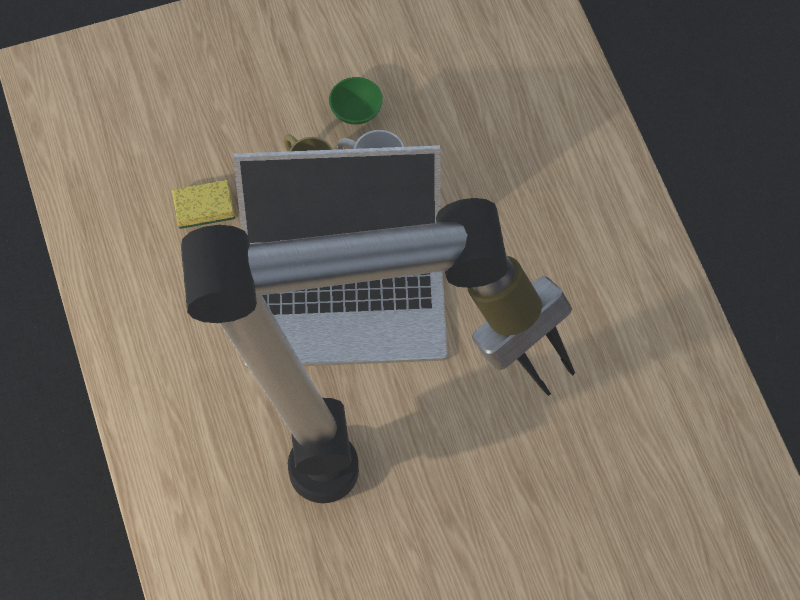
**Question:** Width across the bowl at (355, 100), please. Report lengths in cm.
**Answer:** 8

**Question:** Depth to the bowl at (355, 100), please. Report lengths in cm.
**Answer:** 282

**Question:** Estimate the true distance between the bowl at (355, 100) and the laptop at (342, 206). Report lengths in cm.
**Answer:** 25

